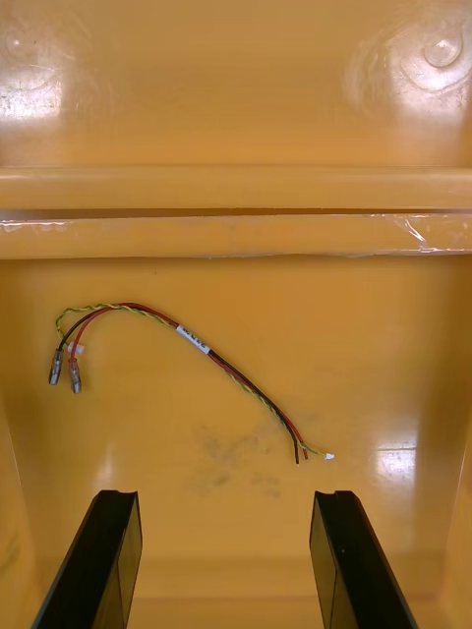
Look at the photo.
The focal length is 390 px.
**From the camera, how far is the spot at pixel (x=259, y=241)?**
around 15.1 centimetres

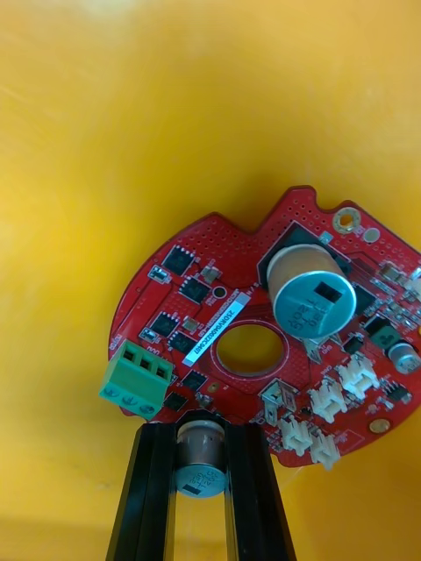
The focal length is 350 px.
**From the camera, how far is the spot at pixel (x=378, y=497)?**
around 10.9 centimetres

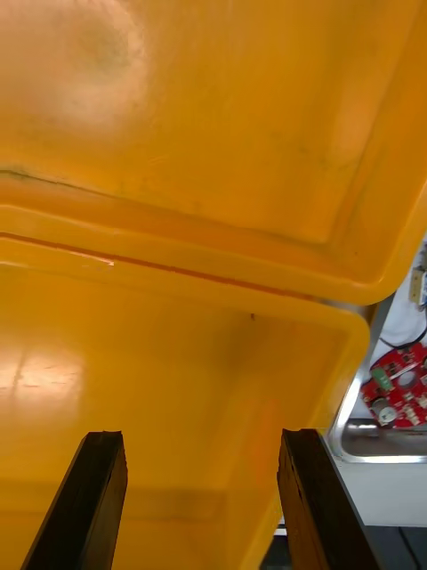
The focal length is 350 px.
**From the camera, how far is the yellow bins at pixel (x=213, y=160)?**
around 23.9 centimetres

